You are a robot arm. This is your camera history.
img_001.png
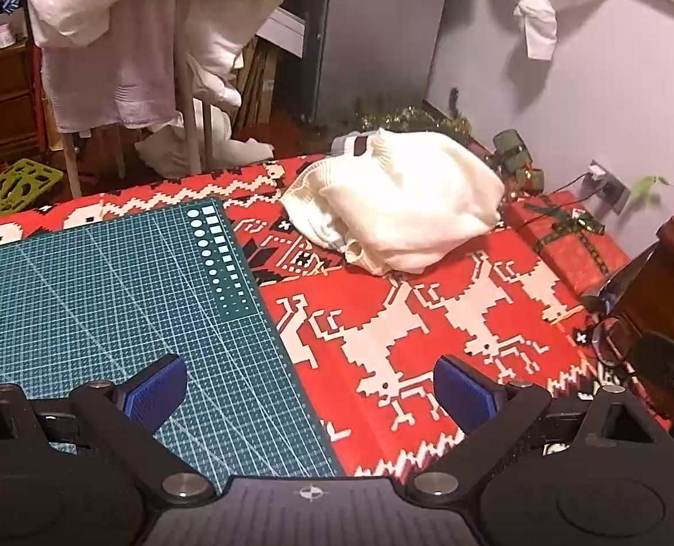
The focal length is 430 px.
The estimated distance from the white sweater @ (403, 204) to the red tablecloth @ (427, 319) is 11 cm.
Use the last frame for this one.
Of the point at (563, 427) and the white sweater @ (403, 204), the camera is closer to the point at (563, 427).
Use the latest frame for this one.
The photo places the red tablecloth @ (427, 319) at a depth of 41 cm.
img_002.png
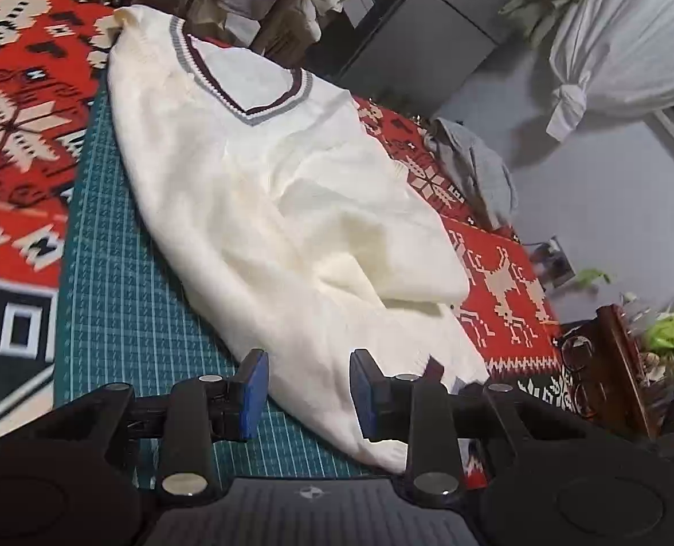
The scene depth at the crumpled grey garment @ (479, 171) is 59 cm.
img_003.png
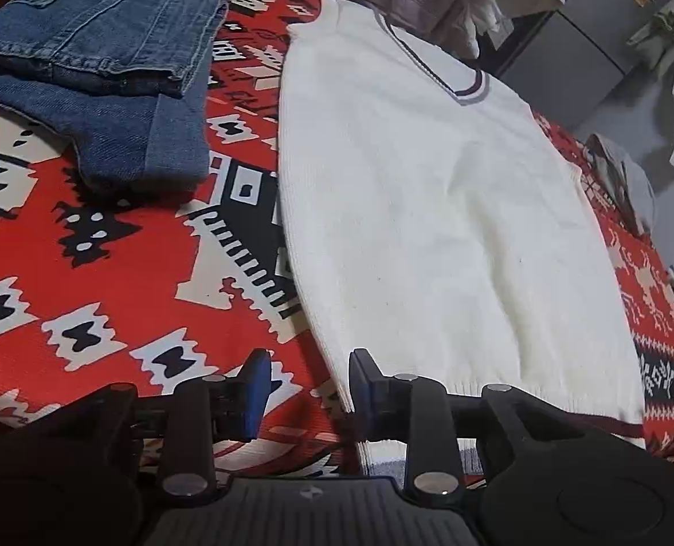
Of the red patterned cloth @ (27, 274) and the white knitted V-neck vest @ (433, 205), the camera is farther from the white knitted V-neck vest.
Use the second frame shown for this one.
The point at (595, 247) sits 128 cm from the camera.
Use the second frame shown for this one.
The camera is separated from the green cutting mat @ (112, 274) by 24 cm.
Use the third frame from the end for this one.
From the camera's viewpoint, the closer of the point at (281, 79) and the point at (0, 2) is the point at (0, 2).
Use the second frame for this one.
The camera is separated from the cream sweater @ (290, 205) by 36 cm.
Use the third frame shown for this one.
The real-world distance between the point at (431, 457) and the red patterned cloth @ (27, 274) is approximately 19 cm.
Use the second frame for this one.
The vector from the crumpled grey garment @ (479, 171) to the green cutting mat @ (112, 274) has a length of 52 cm.
